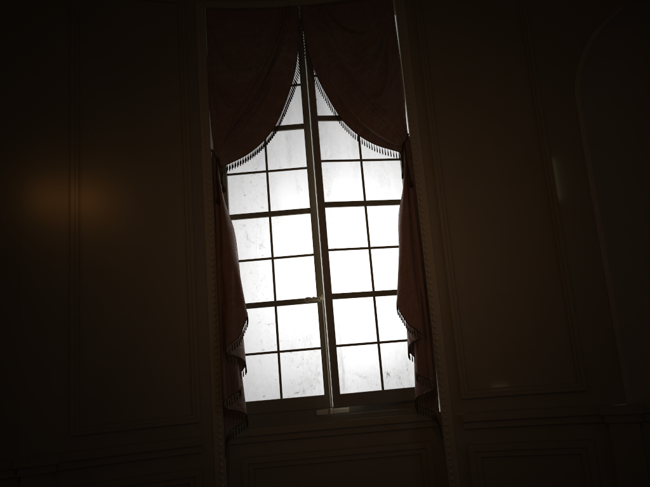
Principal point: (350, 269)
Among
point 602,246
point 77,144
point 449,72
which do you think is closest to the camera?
point 602,246

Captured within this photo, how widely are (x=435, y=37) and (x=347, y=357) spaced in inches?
86.5

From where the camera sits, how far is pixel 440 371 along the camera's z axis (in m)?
3.39

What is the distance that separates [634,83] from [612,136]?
1.26ft

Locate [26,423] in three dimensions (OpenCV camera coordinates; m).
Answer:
(-1.75, 0.83, 3.03)

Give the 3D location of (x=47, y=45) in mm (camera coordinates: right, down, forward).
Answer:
(-1873, -1384, 3471)

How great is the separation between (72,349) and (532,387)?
262 centimetres

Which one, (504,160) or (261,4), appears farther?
(261,4)

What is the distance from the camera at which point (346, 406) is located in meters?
3.52

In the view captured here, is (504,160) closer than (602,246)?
No

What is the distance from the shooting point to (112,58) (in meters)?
3.62

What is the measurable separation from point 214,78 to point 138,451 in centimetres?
241

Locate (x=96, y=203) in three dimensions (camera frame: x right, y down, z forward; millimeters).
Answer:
(-1543, -401, 3408)

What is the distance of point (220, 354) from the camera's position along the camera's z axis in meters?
3.44

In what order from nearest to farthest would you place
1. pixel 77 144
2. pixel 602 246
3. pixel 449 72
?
1. pixel 602 246
2. pixel 77 144
3. pixel 449 72

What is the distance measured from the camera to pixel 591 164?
3.26 m

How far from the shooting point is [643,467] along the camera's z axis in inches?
115

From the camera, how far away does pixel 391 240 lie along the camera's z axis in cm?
380

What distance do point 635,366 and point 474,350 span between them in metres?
0.88

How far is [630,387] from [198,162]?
2889 mm

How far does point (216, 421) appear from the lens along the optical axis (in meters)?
3.36

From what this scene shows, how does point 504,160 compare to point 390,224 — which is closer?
point 504,160

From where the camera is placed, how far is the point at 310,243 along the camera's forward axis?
3834 millimetres
